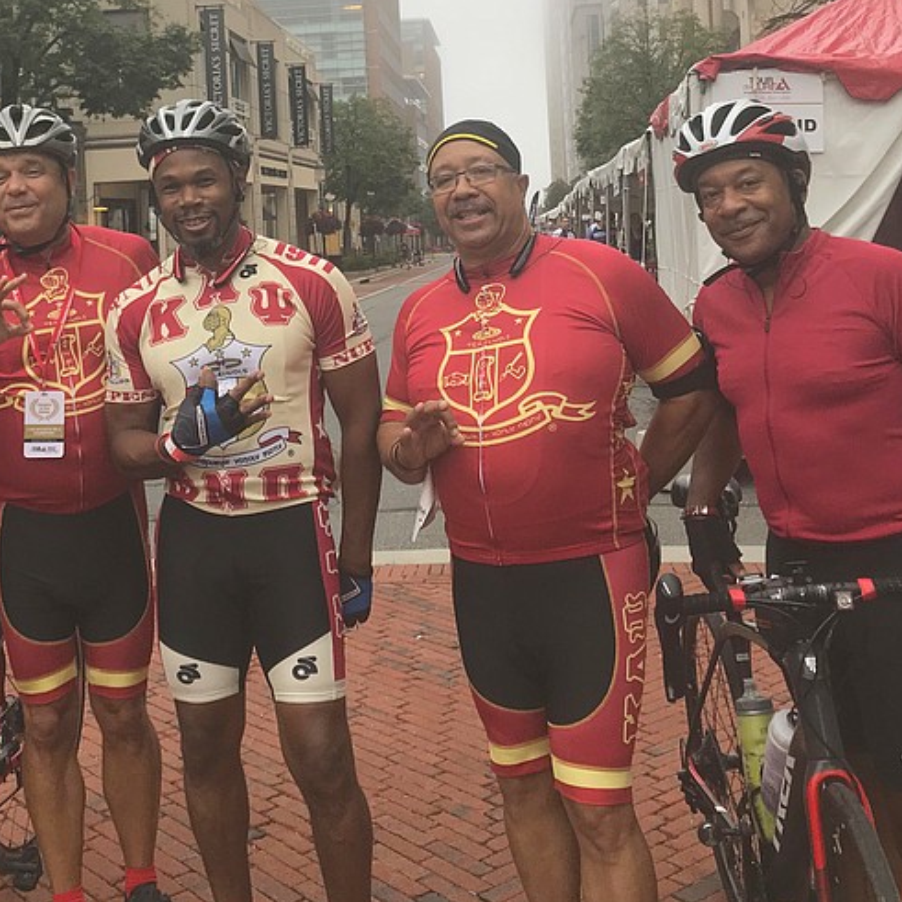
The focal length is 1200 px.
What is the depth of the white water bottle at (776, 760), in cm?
283.0
